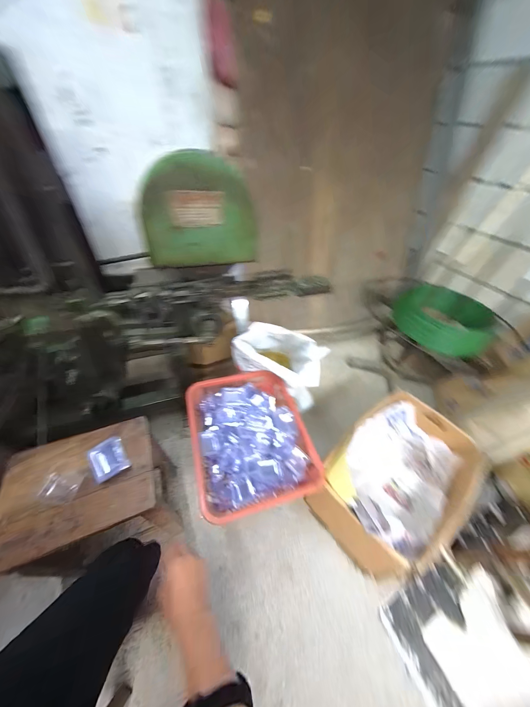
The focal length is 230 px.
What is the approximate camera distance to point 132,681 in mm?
649

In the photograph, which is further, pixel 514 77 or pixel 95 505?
pixel 514 77

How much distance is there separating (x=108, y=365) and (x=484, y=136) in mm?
2265

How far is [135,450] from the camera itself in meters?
0.622

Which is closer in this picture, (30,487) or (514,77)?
(30,487)

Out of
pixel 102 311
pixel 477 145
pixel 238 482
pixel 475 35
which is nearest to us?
pixel 102 311

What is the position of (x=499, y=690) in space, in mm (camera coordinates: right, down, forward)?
(716, 1029, 699)

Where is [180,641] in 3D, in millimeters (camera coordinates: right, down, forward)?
(-264, 896, 713)

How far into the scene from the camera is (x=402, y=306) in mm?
1375

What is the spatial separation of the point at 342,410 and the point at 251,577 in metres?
0.924

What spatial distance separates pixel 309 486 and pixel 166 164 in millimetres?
943

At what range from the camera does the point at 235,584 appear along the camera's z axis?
2.688ft

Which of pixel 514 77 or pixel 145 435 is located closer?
pixel 145 435

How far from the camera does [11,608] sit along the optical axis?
69.0 cm

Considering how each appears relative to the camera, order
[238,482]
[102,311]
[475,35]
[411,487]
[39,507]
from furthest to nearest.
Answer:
[475,35] → [411,487] → [238,482] → [102,311] → [39,507]

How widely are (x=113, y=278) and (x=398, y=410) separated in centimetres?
134.1

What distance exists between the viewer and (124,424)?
66.2 cm

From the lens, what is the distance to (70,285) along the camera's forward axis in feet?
2.041

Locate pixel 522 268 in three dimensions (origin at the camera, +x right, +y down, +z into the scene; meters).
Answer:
(1.245, -0.410, 1.109)

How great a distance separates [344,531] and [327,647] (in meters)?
0.385

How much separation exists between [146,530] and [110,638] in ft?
0.729

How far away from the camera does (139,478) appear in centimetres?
57.2

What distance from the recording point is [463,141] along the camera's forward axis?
1355 mm
